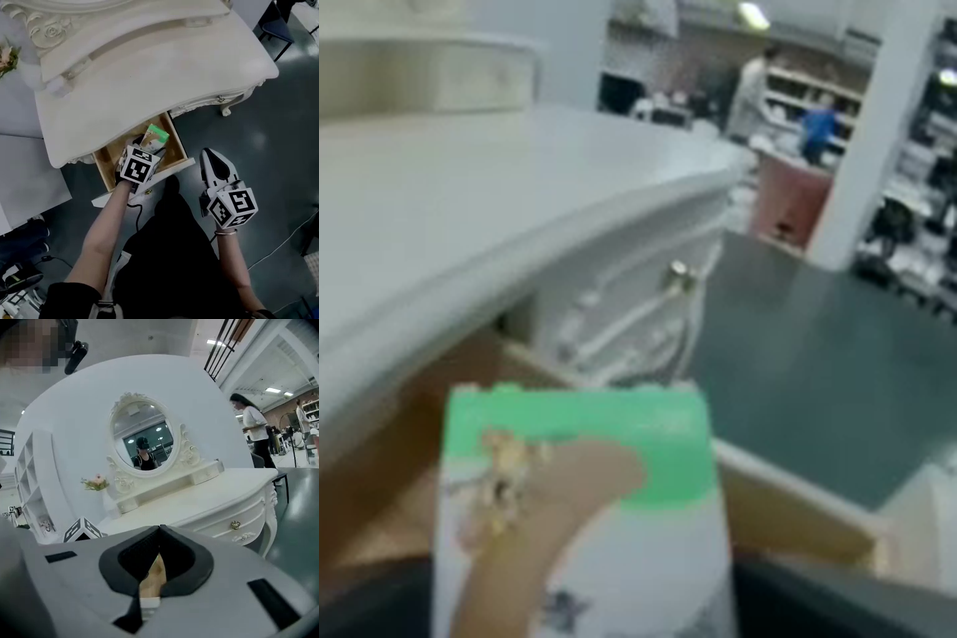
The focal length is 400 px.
Depth difference? pixel (926, 337) vs. pixel (461, 580).
=> Just about 1.89 m.
From the camera, how far is the small green-and-white plaster box near (578, 615)?
=> Maybe 0.07 m.
What's the range from the camera to pixel (346, 535)?
=> Depth: 0.15 m.
Estimate how far from the lens pixel (785, 259) is.
=> I'd estimate 2.46 m.
Estimate depth: pixel (902, 76).
=> It's about 1.91 m away.
Between pixel (861, 142) and pixel (864, 268), which is nearer the lens?
=> Pixel (861, 142) is nearer the lens.
